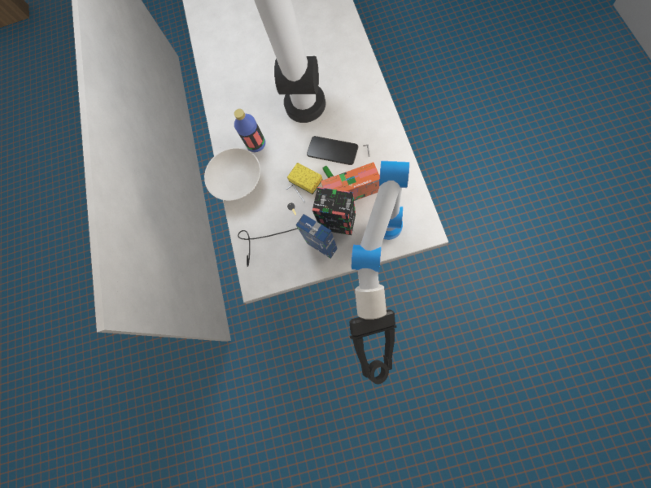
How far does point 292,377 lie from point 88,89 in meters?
1.313

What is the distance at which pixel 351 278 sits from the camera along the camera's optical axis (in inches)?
67.57

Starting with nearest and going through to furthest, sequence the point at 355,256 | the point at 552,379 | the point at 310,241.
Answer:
1. the point at 355,256
2. the point at 310,241
3. the point at 552,379

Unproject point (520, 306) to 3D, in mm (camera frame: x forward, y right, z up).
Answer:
(1592, 839, -268)

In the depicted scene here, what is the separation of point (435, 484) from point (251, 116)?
4.972ft

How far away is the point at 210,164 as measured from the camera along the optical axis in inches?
46.04

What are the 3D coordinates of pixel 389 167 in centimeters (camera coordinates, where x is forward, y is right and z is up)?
(84.3, 14.6, 17.5)

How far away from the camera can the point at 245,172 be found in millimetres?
1199

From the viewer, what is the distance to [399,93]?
6.436 ft

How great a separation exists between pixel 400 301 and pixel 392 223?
0.764m

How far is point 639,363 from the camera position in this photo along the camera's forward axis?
147.7cm

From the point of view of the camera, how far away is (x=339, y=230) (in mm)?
1077

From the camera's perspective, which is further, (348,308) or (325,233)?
(348,308)

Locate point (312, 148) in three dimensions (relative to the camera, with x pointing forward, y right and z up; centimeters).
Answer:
(118.8, -4.3, 30.7)

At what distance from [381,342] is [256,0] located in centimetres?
132.3

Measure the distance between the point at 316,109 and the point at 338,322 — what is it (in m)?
0.924

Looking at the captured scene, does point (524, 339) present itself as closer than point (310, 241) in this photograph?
No

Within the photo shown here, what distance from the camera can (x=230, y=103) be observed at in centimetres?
128.7

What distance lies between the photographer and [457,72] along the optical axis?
195.3cm

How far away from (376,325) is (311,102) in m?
0.735

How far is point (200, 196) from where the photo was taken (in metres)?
1.877

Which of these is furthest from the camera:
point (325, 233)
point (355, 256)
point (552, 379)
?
point (552, 379)
